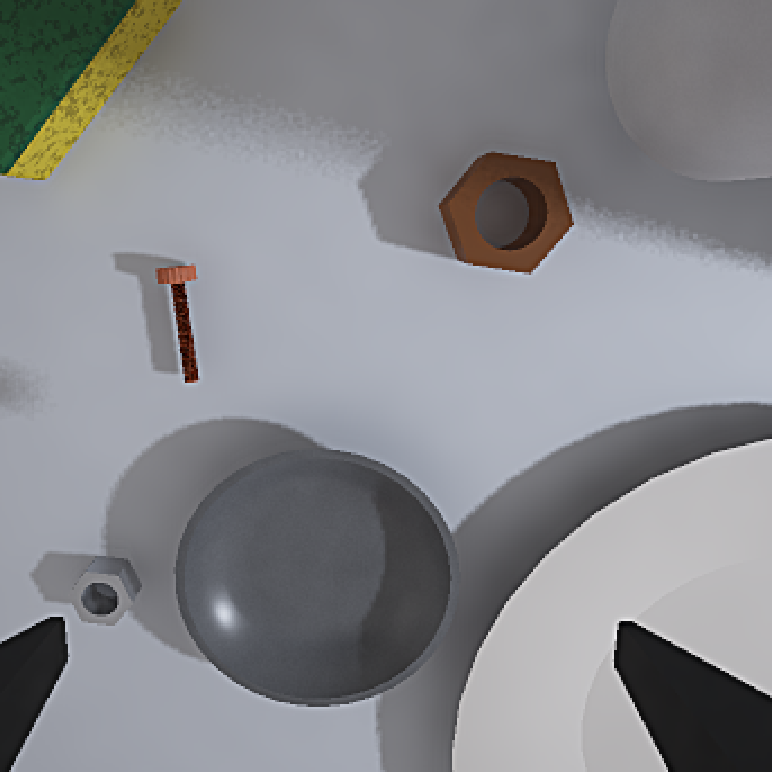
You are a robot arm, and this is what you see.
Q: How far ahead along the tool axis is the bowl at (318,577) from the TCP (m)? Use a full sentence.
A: Projected onto the approach axis, the distance from the fingertips to the bowl at (318,577) comes to 0.086 metres.
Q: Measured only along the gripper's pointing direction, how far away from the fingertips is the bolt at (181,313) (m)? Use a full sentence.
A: In the gripper's forward direction, the gap from the tips to the bolt at (181,313) measures 0.084 metres.
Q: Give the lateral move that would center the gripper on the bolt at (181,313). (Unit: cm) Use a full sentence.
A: The left/right displacement of the bolt at (181,313) relative to the tool tip is 5.0 centimetres left.
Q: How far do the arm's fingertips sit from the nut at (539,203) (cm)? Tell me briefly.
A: The nut at (539,203) lies roughly 13.0 centimetres from the fingertips.
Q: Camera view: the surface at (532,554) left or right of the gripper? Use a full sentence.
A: From the hand's current position, the surface at (532,554) is to the right.
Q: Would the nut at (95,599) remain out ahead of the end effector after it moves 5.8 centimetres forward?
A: Yes.
